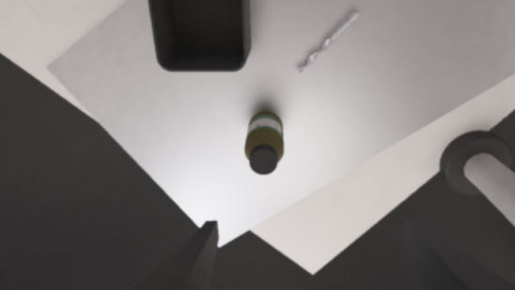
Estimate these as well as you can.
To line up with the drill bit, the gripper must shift right.
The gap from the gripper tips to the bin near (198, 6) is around 13 inches.
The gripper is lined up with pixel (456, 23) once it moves 7 inches to the right and 3 inches up.
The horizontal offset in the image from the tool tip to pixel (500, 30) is 10 inches to the right.
